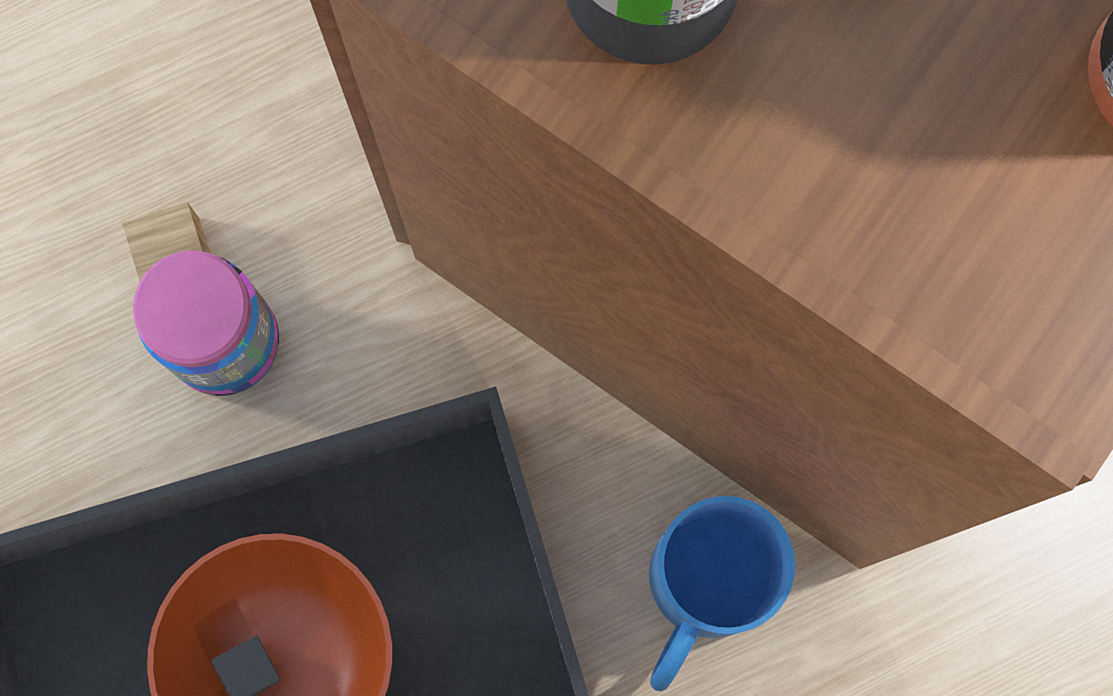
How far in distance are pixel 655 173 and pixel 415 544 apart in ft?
1.535

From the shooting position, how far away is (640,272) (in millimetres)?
755

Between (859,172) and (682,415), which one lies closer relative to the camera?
(859,172)

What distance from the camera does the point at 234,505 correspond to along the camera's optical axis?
3.525 ft

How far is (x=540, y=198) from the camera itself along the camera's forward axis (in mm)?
752

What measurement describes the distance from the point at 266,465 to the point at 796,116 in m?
0.445

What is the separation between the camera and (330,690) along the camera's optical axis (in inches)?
40.29

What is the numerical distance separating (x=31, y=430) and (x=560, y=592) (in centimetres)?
30.8

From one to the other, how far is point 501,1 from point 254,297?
39.0cm

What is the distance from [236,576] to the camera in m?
1.022

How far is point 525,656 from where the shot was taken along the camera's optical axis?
41.76 inches

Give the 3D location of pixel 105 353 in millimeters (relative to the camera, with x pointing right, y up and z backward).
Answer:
(-253, -3, -1092)

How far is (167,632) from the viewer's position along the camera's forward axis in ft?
3.288

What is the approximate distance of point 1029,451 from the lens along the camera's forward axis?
0.632m

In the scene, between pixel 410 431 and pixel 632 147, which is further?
pixel 410 431

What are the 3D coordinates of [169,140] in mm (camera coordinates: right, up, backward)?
(-222, 119, -1113)

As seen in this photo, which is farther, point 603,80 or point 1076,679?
point 1076,679
